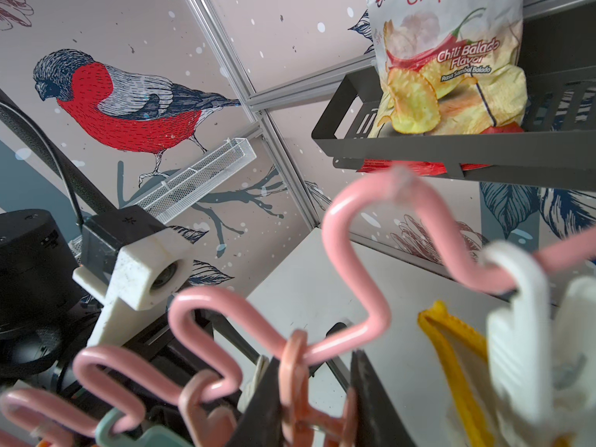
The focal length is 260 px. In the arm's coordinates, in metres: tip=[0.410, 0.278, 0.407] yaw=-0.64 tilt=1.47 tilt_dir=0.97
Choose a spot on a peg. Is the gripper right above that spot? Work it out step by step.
Peg: at (297, 369)
Going straight down, the gripper lands at: (318, 361)
Error right in the picture ~ -0.001 m
Error up in the picture ~ -0.010 m
Picture right, in the arm's axes = (cos(yaw), sin(yaw)) = (cos(-0.64), sin(-0.64)) = (0.802, -0.597)
Picture up, in the arm's axes = (-sin(yaw), cos(yaw)) = (0.597, 0.802)
Move = error right * picture right + error up * picture up = -0.001 * (0.802, -0.597) + (-0.010) * (0.597, 0.802) = (-0.007, -0.007) m
Goal = tip + move = (0.410, 0.278) + (-0.007, -0.007) = (0.403, 0.271) m
Distance to move = sqrt((-0.007)**2 + (-0.007)**2) = 0.010 m
Lined up (within 0.02 m)? 0.010 < 0.02, so yes
